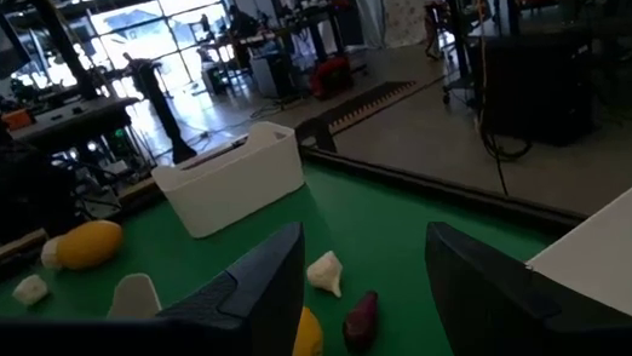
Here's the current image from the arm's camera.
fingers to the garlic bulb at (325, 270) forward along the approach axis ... 19.9 centimetres
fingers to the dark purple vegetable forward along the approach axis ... 13.3 centimetres
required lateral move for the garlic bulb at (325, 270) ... left
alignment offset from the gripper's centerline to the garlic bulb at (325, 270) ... left 1.8 centimetres and down 15.0 centimetres
